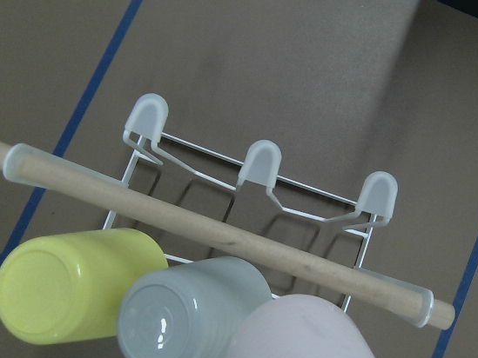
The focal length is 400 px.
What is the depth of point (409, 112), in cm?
39.5
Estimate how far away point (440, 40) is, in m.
0.402
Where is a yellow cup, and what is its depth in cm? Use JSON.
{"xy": [64, 282], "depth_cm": 20.9}
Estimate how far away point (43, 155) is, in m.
0.213
